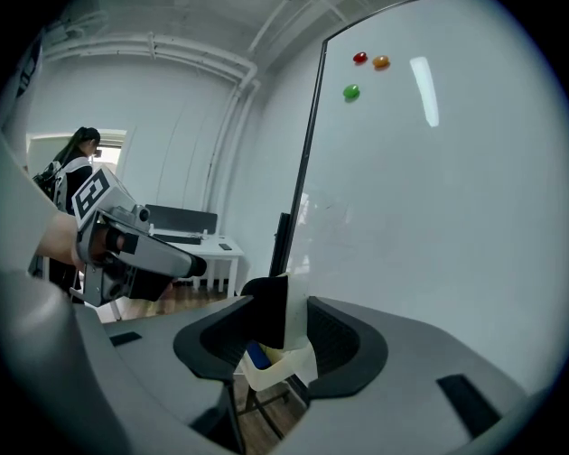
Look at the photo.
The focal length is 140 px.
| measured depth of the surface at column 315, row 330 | 3 inches |
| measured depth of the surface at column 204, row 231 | 55 inches |
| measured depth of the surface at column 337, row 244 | 7 inches |
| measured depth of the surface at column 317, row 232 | 8 inches |
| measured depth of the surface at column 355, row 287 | 6 inches |
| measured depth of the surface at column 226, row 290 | 65 inches |
